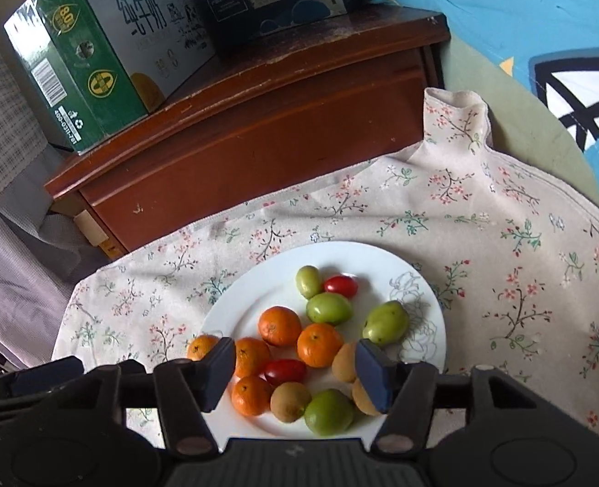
Please tell me whether the red tomato at (285,370) or the brown wooden cabinet at (253,127) is farther from the camera. The brown wooden cabinet.
farther from camera: the white plate at (244,305) or pixel (186,394)? The white plate at (244,305).
Depth of the floral cloth at (528,250) from the viewer? No need to be exact. Approx. 245 millimetres.
Depth of the green carton at (84,62) from the viewer? No need to be exact. Approx. 253 millimetres.
